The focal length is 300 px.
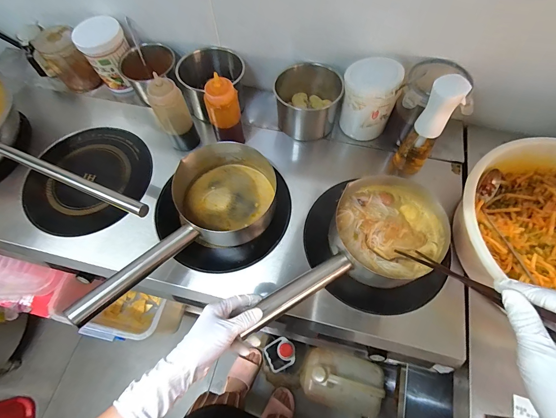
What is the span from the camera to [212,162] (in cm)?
64.7

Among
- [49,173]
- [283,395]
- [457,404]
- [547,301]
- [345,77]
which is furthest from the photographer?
[283,395]

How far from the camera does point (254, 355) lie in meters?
1.182

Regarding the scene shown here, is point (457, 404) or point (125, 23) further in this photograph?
point (125, 23)

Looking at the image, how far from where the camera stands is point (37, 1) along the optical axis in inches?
33.47

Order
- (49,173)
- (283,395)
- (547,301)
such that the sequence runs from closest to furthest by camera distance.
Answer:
(547,301) → (49,173) → (283,395)

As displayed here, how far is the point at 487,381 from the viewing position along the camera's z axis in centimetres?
48.2

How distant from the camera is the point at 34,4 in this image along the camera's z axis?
846 mm

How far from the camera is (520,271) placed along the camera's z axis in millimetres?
479

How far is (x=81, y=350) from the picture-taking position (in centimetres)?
119.9

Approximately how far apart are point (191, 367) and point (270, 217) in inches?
12.29

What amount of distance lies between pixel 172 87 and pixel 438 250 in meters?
0.578

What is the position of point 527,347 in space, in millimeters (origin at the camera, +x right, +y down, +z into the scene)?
(202, 112, 240)

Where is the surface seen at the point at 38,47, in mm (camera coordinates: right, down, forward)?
(-561, -378, 701)

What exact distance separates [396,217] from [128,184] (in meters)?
0.575

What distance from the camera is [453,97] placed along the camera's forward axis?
0.495 m

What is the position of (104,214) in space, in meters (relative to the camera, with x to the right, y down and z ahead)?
(-0.380, 0.013, 0.649)

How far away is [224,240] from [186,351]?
0.852 ft

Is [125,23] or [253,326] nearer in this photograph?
[253,326]

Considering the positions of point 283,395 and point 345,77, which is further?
point 283,395

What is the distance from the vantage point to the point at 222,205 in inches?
25.02

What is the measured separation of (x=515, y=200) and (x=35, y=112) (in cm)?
122.7
